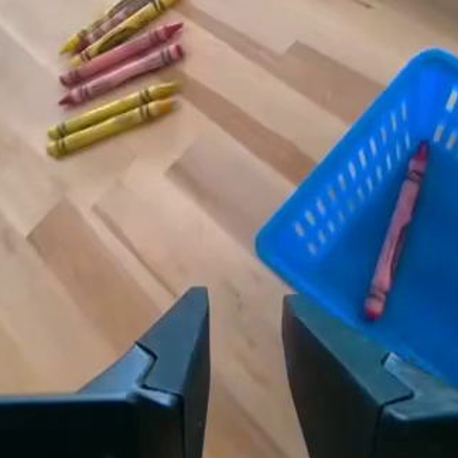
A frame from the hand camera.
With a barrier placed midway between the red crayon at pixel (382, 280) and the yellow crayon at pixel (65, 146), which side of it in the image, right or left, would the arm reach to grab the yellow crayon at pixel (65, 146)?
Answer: left
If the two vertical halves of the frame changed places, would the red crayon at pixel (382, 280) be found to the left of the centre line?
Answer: yes
